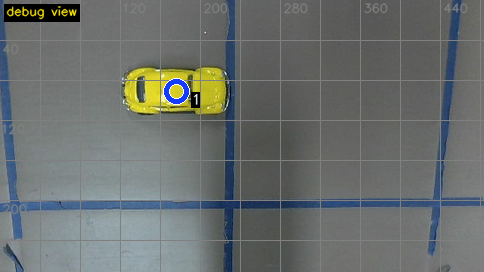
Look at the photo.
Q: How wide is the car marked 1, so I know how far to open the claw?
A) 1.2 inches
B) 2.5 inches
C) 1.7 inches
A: C
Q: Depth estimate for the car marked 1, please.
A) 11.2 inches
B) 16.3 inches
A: B
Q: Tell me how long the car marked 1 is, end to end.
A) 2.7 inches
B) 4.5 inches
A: B
